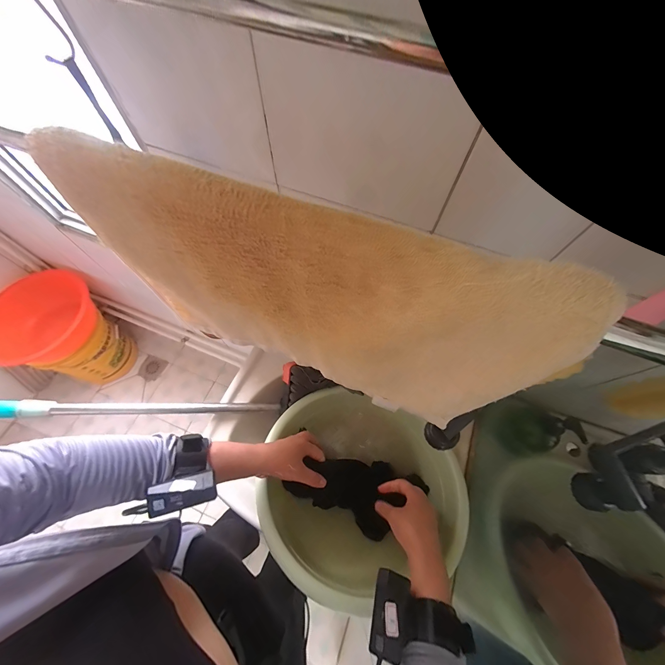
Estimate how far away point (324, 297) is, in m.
0.213
